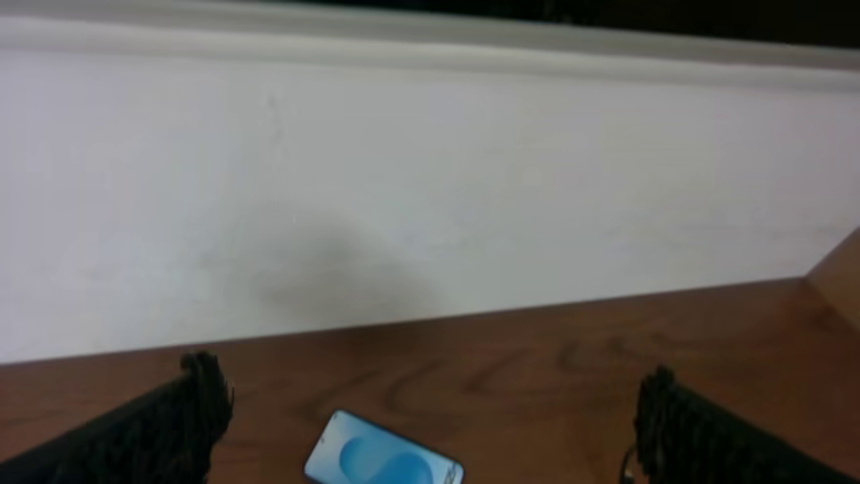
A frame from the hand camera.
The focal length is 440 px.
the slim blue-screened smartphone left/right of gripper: left
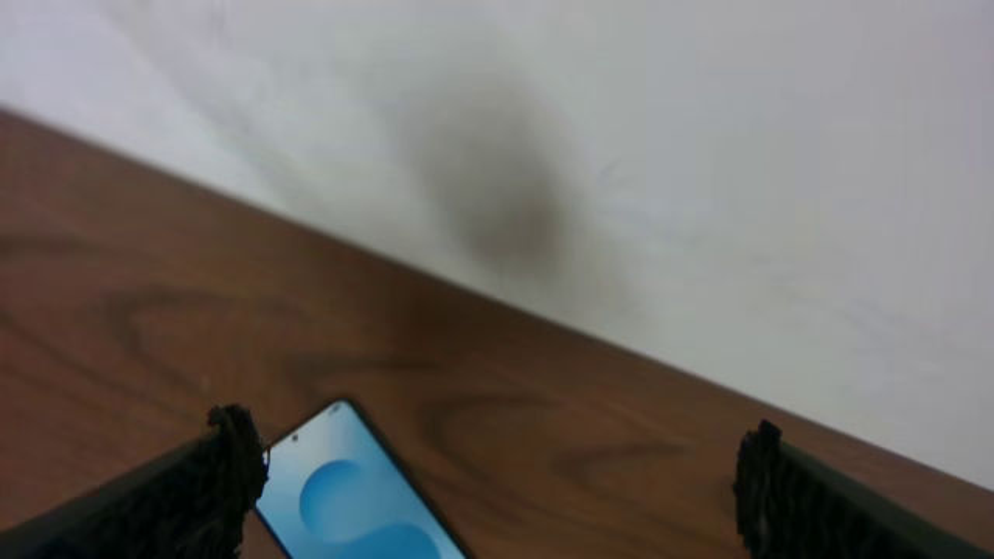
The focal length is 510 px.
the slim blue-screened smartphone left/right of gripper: left
